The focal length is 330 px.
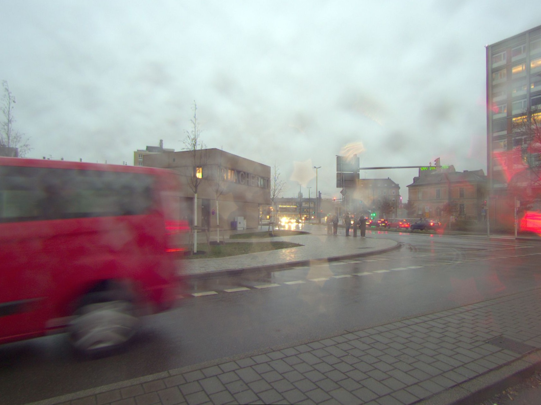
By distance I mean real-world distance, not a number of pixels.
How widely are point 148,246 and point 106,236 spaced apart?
43 cm

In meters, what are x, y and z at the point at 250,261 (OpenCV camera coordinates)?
(-0.60, 1.66, 9.63)

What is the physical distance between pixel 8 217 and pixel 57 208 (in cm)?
39

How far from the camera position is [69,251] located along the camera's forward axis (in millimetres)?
3187

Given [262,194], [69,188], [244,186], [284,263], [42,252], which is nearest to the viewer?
[42,252]

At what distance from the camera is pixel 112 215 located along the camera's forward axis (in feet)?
11.4

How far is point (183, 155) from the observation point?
3264 cm

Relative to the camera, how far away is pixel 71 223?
326 cm

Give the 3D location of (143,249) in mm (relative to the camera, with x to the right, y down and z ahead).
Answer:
(-1388, 492, 3621)

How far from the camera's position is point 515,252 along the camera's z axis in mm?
25476

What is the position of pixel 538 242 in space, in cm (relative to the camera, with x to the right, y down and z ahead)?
(1976, 286, 2480)

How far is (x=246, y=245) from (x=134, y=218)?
12.9 meters

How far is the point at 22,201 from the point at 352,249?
11.7 metres

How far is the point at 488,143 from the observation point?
242ft

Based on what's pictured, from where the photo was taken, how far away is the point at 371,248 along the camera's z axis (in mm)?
13727

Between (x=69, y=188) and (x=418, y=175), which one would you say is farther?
(x=418, y=175)

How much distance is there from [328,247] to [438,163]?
1888cm

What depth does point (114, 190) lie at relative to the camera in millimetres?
3560

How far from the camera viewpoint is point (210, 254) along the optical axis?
11905 millimetres

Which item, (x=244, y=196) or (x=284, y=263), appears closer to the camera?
(x=284, y=263)

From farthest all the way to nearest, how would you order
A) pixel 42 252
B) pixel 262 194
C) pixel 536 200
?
pixel 262 194 → pixel 536 200 → pixel 42 252

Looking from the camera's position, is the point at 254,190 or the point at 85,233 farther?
the point at 254,190

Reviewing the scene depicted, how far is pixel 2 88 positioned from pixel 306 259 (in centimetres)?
873
